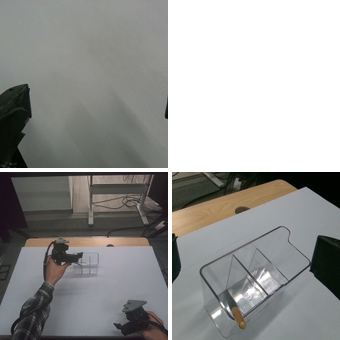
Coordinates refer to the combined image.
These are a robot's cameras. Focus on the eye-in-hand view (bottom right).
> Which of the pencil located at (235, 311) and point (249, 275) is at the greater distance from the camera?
Point (249, 275) lies farther out.
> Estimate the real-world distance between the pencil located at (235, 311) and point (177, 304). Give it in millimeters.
They're about 132 millimeters apart.
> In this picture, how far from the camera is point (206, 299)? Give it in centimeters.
About 18.0 centimeters.
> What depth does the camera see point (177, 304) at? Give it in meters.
Looks like 0.209 meters.
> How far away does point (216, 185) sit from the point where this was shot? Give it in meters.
That's 1.514 meters.
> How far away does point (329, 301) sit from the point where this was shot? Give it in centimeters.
That's 27.7 centimeters.
